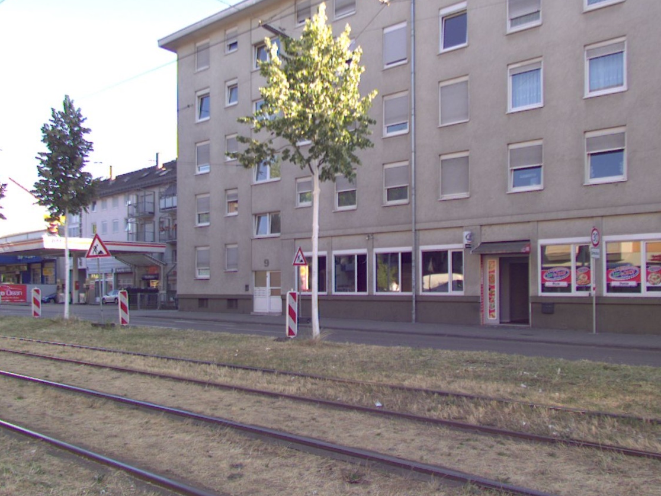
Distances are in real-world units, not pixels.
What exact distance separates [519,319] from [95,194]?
16.7m

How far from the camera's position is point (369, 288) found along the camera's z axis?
24.2 meters

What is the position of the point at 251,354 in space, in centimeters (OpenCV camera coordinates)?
(-159, 207, 1170)

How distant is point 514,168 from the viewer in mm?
20829

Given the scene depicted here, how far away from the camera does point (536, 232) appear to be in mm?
20199

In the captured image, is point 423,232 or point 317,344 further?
point 423,232

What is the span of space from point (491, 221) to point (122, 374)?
15.0m

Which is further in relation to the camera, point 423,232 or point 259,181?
point 259,181

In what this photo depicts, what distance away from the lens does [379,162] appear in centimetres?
2417

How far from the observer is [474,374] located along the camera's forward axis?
903 cm

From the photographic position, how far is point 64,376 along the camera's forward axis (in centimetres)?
919

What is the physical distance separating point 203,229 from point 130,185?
3864 centimetres

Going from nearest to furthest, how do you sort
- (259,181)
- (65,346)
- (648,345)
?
(65,346)
(648,345)
(259,181)

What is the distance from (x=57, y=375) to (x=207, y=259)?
21503 millimetres

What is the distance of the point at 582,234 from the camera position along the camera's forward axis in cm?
1933

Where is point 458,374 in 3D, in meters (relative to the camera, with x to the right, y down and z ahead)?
(1.93, 1.86, 8.96)

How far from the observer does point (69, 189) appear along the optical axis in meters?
18.5

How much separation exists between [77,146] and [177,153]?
12921 millimetres

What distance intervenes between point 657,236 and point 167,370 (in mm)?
15154

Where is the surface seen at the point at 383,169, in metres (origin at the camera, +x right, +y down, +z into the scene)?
(2.12, -3.05, 24.11)

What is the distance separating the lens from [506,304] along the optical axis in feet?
74.3

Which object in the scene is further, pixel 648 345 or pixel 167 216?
pixel 167 216

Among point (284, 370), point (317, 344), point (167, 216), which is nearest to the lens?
point (284, 370)
